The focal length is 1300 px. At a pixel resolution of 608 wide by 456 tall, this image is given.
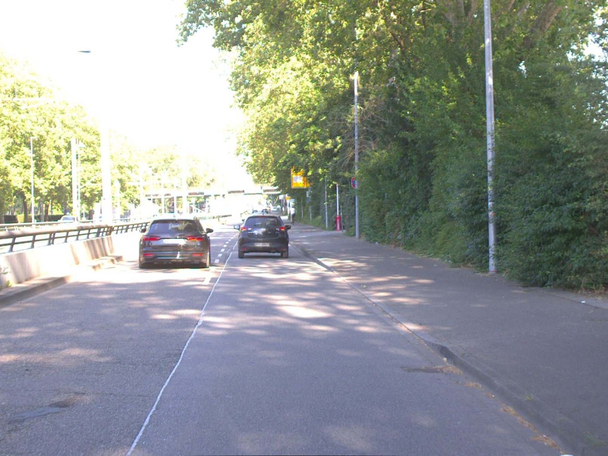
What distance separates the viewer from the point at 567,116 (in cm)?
2140

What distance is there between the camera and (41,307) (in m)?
20.6

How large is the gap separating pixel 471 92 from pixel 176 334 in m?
16.2

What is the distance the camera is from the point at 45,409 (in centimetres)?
1015

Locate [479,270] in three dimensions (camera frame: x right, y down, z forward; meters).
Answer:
(3.87, 0.94, 28.77)

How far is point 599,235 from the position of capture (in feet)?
67.1

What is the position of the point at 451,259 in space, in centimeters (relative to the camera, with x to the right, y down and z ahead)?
(379, 80, 3354)

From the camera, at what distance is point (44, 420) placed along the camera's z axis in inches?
379

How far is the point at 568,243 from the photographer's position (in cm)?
2044

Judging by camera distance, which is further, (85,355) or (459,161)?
(459,161)

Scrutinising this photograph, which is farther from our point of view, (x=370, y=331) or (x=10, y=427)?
(x=370, y=331)

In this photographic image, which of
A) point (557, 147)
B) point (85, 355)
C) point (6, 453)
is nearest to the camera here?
point (6, 453)

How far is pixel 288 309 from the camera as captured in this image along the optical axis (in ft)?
68.8

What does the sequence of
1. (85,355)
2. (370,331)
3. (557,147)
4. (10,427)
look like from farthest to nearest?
1. (557,147)
2. (370,331)
3. (85,355)
4. (10,427)

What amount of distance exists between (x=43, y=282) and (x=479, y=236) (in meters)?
9.72

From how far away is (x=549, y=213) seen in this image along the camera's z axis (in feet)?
69.4

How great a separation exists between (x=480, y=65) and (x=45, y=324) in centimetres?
1475

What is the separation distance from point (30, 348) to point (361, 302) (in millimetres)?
9026

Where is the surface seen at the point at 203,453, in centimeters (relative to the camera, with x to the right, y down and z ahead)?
(-65, 144, 839)

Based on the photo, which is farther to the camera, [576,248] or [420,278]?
[420,278]

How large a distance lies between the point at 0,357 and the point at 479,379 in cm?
510

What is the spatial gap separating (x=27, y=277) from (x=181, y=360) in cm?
1181

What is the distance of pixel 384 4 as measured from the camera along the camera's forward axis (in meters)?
43.2
